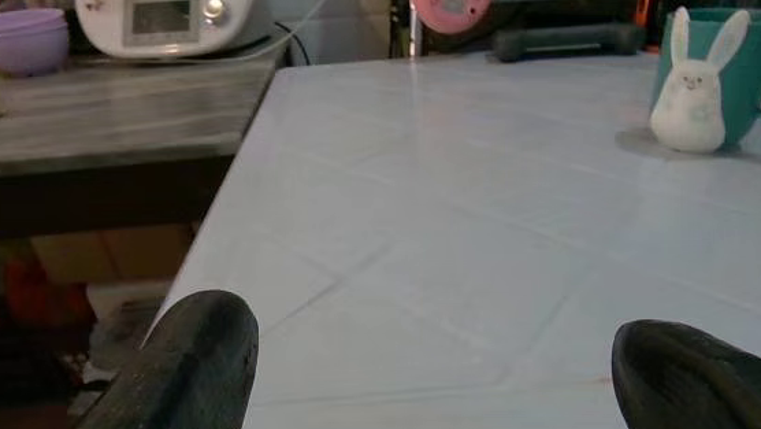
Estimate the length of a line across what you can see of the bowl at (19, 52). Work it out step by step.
True size: about 5.9 cm
Opposite edges: (17, 32), (22, 74)
Size in pixels = sqrt((22 - 17)^2 + (74 - 32)^2) = 42 px
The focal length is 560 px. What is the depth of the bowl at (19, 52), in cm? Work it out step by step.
Depth = focal length * true size / size in pixels = 560 * 5.9 / 42 = 78.7 cm
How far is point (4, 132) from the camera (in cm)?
61.9
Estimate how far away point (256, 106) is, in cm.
64.7
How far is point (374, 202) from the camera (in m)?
0.38
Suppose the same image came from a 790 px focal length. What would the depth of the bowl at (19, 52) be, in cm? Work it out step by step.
Depth = focal length * true size / size in pixels = 790 * 5.9 / 42 = 111.0 cm
